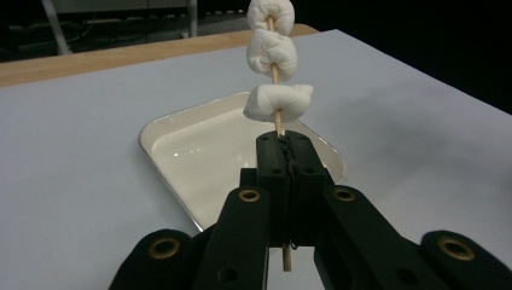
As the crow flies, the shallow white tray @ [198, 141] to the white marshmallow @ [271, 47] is 164 millimeters.
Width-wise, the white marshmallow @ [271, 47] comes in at 25 millimeters.
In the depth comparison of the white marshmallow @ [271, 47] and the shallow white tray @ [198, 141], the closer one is the white marshmallow.
